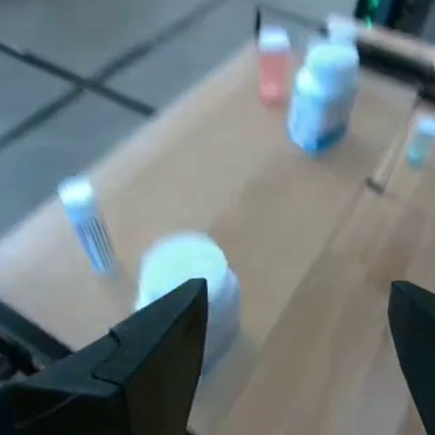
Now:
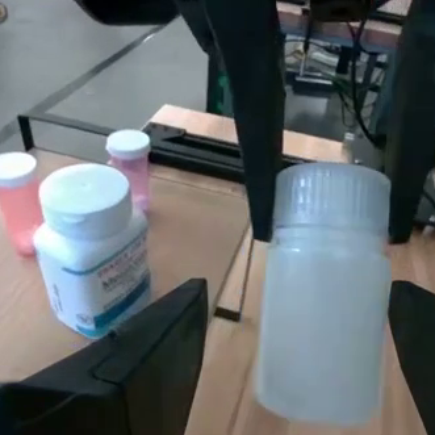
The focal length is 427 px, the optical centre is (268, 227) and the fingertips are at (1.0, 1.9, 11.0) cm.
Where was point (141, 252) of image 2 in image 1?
[350, 103]
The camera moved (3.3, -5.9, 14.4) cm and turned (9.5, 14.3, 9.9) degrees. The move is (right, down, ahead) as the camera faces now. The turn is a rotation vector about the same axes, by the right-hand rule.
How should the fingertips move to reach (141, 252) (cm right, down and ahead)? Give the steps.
Match in image 1: (350, 103)
Lens distortion: small
With the camera's turn undone = (350, 103) rotated by (-9.5, -14.3, -9.9) degrees = (226, 175)
Disparity in x = 226 - 141 = 85 px
Pixels from centre = 226 - 268 = -42 px
Depth = (focal length · move right - pixels from centre · move ahead) / disparity = (427 · 3.3 - (-42) · 14.4) / 85 = (1409.1 - (-604.8)) / 85 = 2013.9 / 85 = 23.7 cm
Right of the camera = (x - centre x) · depth / focal length = (141 - 268) · 23.7 / 427 = -7.0 cm
Down from the camera = (y - centre y) · depth / focal length = (252 - 227) · 23.7 / 427 = 1.4 cm
Offset = (right, down, depth) - fingertips = (-7.0, 1.4, 23.7) - (1.0, 1.9, 11.0) = (-8.0, -0.5, 12.7) cm
Between the fingers? no
